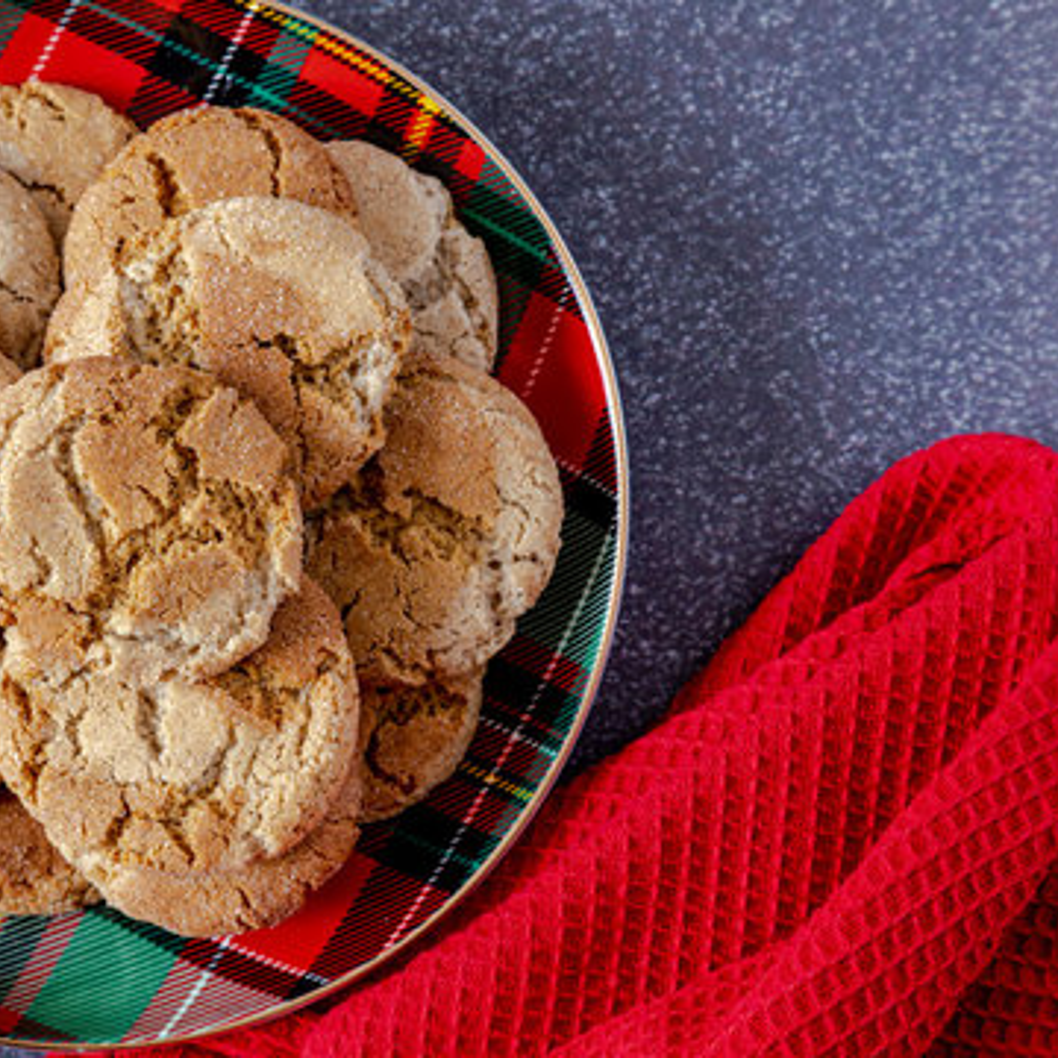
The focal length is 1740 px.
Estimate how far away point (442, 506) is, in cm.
37.3
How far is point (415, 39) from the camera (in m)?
0.42
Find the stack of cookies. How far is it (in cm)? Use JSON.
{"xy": [104, 498], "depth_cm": 33.9}
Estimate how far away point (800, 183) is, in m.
0.43
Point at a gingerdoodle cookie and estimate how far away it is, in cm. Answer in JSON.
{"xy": [183, 747], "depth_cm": 35.3}
